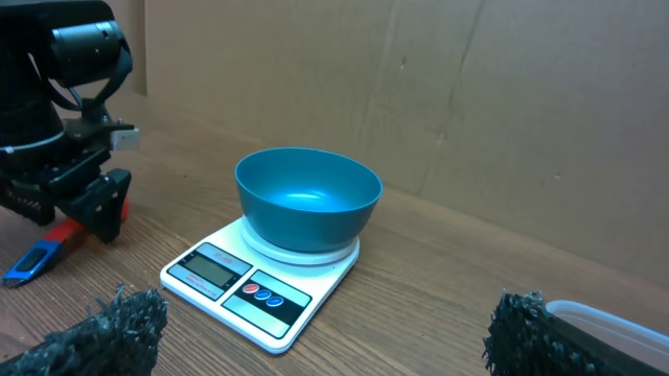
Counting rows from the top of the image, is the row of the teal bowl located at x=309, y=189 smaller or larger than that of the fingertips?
smaller
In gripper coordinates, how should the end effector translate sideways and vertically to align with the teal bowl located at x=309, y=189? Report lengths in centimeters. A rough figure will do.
3 cm to the left, then 13 cm down
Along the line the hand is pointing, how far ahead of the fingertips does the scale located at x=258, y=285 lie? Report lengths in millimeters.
approx. 191 mm
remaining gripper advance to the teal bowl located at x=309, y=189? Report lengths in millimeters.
approx. 354 mm
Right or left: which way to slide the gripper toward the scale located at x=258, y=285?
left
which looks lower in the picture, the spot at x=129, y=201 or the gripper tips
the gripper tips
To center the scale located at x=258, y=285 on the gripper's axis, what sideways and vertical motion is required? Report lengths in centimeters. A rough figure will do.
7 cm to the left, then 16 cm down
